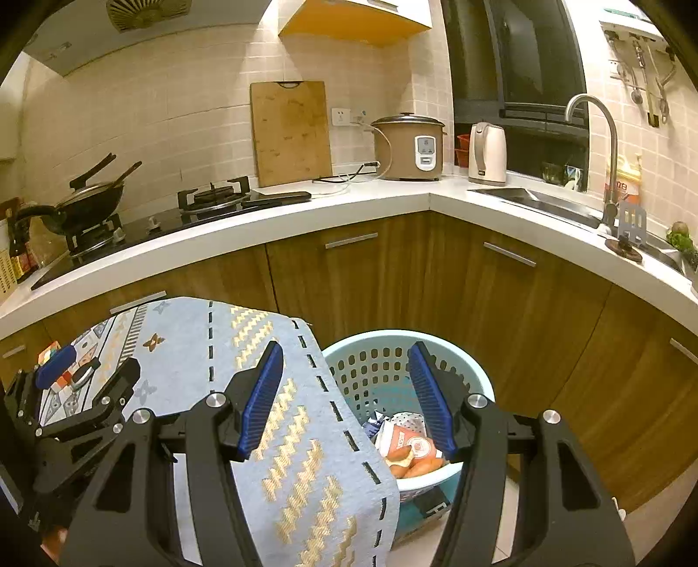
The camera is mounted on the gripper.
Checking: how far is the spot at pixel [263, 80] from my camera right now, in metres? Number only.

0.802

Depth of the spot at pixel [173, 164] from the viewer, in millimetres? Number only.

781

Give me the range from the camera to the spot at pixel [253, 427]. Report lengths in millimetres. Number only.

75

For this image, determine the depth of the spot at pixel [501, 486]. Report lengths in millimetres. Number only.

43

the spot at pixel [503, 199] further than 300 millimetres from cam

Yes

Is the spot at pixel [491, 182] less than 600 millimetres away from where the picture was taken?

No

